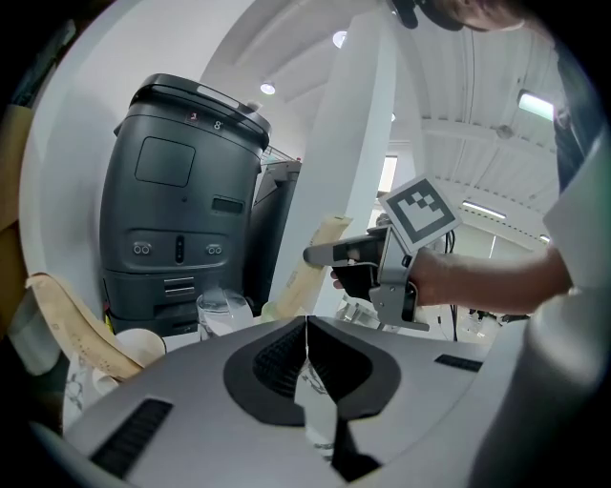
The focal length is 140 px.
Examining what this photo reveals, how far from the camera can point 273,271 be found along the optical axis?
0.845 metres

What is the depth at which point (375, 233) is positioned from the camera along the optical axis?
0.147m

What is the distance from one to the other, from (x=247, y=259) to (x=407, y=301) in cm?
90.9

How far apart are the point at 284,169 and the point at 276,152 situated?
5419 millimetres

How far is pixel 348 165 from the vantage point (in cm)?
37.5

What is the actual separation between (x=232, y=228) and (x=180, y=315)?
39.0 cm

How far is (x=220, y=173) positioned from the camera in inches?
15.54

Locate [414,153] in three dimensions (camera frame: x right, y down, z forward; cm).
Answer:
(183.3, -153.7, 181.4)

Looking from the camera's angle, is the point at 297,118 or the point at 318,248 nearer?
the point at 318,248

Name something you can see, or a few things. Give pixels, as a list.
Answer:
- clear glass cup (221,314)

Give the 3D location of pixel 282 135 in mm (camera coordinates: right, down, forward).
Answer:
(-859, -4215, 4691)

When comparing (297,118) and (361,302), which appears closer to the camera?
(361,302)

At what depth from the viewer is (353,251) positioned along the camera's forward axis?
165 mm

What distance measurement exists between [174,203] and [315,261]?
1.411 ft

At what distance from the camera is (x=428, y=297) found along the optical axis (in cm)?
13.3

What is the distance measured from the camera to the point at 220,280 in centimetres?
50.9

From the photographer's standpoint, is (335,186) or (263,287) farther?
(263,287)

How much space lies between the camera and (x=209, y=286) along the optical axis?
1.563 feet
